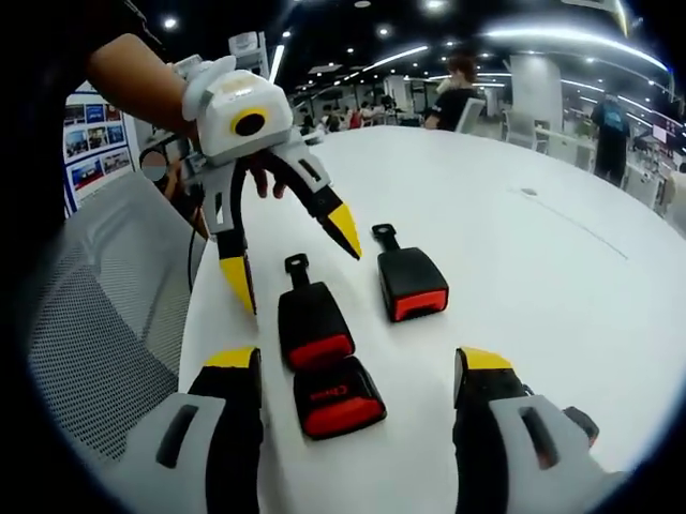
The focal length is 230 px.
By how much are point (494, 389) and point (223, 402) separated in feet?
0.455

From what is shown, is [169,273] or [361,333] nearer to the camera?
[361,333]

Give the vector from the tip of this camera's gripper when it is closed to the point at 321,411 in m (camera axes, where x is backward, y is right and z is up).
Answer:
(0.022, -0.020, -0.027)

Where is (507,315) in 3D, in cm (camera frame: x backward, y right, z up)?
(-15.9, 13.9, -5.5)

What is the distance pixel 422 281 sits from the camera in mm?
175

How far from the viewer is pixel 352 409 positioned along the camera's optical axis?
10.5 cm

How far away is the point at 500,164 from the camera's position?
1.674ft

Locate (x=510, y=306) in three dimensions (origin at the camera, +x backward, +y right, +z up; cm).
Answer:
(-16.6, 14.8, -4.9)

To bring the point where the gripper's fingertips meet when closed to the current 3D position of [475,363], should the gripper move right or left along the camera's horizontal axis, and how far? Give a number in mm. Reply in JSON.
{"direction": "right", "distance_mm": 75}

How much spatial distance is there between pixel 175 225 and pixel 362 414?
40.0 cm

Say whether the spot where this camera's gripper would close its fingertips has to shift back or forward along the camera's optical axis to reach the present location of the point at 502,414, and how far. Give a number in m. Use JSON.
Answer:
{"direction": "back", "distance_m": 0.062}

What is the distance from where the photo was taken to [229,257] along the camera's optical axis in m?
0.168

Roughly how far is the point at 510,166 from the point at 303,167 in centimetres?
61.0

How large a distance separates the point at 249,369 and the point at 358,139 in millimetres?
1186

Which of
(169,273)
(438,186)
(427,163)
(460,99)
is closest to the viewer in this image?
(169,273)

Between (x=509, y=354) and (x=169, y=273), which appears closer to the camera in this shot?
(x=509, y=354)

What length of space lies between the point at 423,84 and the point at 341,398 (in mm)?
6852

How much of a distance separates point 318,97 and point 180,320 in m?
6.688

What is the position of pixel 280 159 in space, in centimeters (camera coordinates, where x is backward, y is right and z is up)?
(-18.7, -6.3, 8.6)

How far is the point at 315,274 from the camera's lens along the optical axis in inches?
9.83

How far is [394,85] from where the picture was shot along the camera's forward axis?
192.69 inches

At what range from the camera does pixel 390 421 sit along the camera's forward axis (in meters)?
0.115

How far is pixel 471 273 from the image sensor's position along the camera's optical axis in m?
0.210

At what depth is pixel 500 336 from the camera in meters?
0.146

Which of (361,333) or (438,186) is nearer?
(361,333)

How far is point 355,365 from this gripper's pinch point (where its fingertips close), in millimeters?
10

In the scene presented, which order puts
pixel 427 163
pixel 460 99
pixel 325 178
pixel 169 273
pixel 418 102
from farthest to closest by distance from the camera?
pixel 418 102
pixel 460 99
pixel 427 163
pixel 169 273
pixel 325 178
